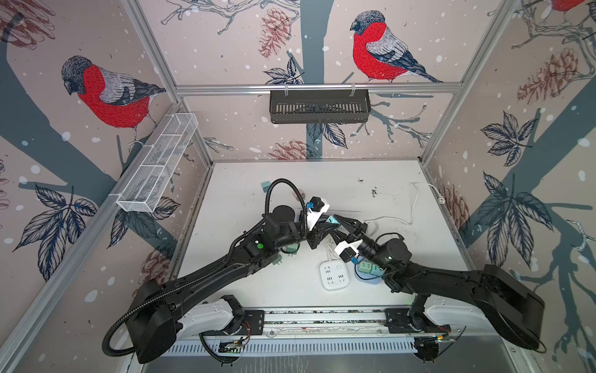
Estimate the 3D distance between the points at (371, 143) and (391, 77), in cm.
35.6
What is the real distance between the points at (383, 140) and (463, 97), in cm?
37.5
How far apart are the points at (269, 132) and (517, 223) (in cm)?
102.1
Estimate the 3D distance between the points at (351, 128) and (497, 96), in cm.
56.0
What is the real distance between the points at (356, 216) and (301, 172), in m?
0.382
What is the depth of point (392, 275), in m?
0.608
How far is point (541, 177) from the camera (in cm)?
61.7
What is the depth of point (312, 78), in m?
0.947
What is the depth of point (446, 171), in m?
1.094
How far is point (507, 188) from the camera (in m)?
0.731
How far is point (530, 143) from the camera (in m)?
0.648
